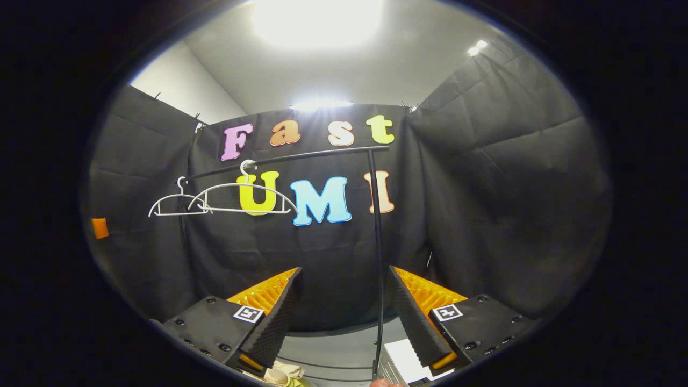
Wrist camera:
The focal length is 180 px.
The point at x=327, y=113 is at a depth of 46.5 inches.
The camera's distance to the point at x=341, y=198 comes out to 42.1 inches.
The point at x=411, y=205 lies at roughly 42.3 inches from the camera.
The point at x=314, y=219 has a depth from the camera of 40.8 inches.
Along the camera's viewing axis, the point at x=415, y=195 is 42.4 inches out.
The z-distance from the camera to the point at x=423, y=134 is 41.5 inches.
